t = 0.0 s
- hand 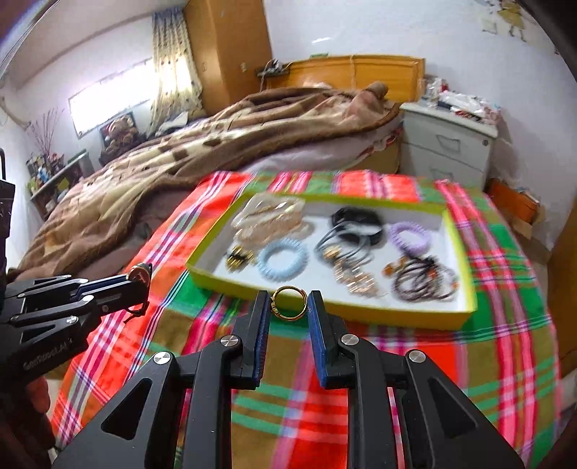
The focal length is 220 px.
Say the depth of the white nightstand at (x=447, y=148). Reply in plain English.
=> It's about 0.621 m away.
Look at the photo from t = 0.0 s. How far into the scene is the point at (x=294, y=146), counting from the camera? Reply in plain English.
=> Depth: 0.588 m.
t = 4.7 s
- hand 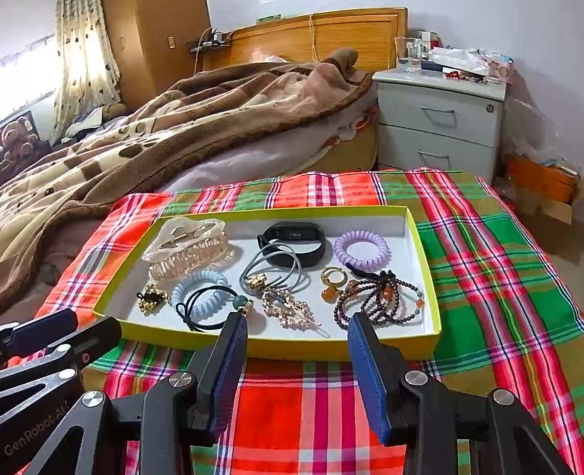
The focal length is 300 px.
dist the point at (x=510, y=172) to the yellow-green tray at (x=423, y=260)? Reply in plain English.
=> Best guess: 0.935 m.
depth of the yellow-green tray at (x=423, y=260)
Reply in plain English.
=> Looks like 0.226 m.
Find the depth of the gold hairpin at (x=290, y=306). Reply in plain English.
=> Maybe 0.240 m.
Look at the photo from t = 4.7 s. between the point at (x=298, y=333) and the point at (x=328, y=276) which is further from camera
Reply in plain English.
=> My answer is the point at (x=328, y=276).
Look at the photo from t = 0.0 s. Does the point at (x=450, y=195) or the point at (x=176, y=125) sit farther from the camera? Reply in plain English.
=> That would be the point at (x=176, y=125).
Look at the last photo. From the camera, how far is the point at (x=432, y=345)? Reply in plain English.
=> That's 0.174 m.
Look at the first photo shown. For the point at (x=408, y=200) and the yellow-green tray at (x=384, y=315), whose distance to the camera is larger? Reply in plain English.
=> That would be the point at (x=408, y=200).
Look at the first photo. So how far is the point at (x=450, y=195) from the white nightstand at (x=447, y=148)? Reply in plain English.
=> They're about 0.538 m apart.
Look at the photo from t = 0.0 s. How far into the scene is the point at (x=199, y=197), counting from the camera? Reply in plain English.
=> It's 0.398 m away.
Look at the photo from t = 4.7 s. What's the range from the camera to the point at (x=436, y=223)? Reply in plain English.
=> The camera is 0.306 m from the point at (x=436, y=223).
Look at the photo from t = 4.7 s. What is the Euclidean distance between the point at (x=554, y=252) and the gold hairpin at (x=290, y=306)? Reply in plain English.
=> Just about 1.197 m.
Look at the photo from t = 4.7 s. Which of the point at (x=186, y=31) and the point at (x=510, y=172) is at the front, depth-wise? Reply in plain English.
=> I'd say the point at (x=510, y=172).
